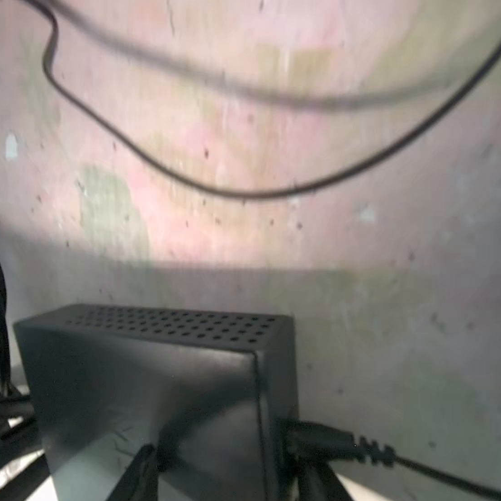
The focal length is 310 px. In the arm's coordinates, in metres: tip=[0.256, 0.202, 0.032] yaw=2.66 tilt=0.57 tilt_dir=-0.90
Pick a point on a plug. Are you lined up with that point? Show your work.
Plug: pixel (315, 440)
Going straight down, the gripper lands at: (219, 457)
Gap right in the picture ≈ 0.027 m
Gap up in the picture ≈ 0.014 m
Picture right, in the arm's axes = (cos(yaw), sin(yaw)) = (cos(2.66), sin(2.66)) = (-0.886, 0.463)
Picture up, in the arm's axes = (-sin(yaw), cos(yaw)) = (-0.463, -0.886)
Move = gap right × picture right + gap up × picture up = 0.027 × (-0.886, 0.463) + 0.014 × (-0.463, -0.886) = (-0.030, 0.000) m
Goal = tip + move = (0.256, 0.202) + (-0.030, 0.000) = (0.226, 0.202) m
Distance to move = √((-0.030)² + 0.000²) = 0.030 m
Lined up (within 0.02 m)? 0.030 ≥ 0.02, so no
